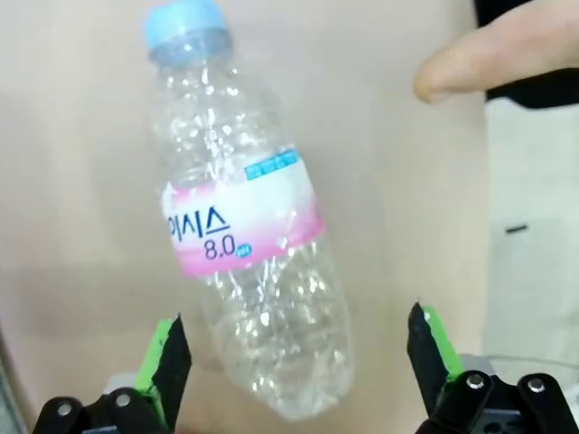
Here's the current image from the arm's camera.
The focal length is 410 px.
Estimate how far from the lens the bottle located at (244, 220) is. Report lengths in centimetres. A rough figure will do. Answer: 13 cm from the camera.
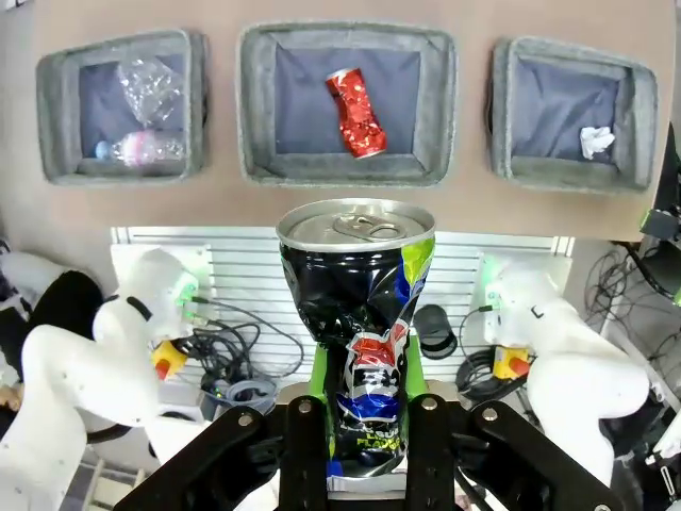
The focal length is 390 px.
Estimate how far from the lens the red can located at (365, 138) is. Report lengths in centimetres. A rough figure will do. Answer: 51 cm from the camera.
